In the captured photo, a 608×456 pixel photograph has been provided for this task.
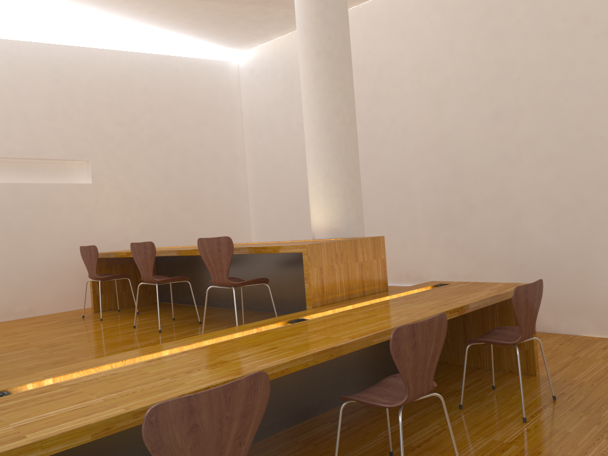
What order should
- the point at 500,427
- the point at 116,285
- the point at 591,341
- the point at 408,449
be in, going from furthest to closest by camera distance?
1. the point at 116,285
2. the point at 591,341
3. the point at 500,427
4. the point at 408,449

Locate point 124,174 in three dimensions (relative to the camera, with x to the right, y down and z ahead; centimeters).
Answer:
(-212, -63, 620)

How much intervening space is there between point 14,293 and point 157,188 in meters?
1.99

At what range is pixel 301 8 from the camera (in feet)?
13.6

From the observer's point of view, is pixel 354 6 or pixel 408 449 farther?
pixel 354 6

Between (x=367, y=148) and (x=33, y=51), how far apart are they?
372 centimetres

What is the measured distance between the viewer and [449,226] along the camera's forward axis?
526 centimetres

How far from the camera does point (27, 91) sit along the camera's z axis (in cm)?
550

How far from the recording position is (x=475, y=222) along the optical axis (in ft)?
16.6

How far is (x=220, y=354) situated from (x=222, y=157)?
5.39m

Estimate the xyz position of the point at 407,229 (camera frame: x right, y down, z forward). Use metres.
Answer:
(1.11, 0.02, 5.62)

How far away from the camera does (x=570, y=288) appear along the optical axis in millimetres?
4484

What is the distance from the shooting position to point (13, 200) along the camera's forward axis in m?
5.35

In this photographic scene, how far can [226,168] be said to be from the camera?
23.8ft

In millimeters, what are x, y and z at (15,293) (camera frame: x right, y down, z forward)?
(-2913, 663, 5321)

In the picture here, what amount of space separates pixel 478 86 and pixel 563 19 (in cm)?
87

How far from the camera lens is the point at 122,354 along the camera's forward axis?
224 cm

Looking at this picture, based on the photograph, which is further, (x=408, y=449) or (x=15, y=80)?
(x=15, y=80)

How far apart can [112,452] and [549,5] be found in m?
4.64

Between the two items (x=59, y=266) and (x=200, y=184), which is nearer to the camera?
(x=59, y=266)

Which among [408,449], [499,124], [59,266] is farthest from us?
[59,266]

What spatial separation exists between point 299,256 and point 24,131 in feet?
11.0

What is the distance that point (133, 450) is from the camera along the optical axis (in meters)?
2.24
